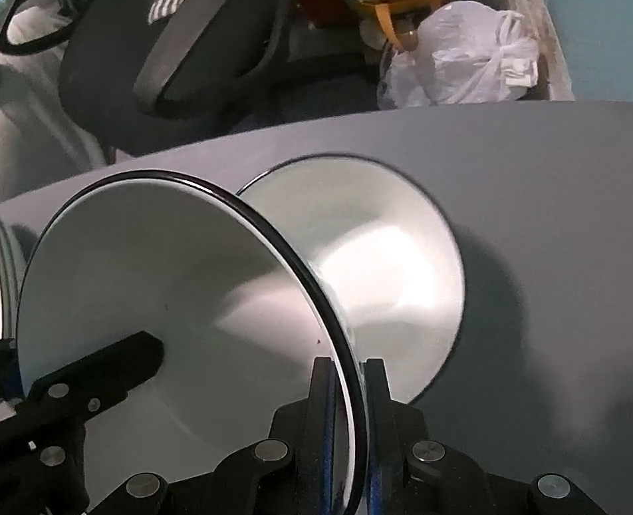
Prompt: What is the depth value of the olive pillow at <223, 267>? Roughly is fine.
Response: olive pillow not found

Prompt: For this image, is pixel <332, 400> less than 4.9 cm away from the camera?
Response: nope

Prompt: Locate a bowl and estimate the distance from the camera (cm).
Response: <173, 305>, 14 cm

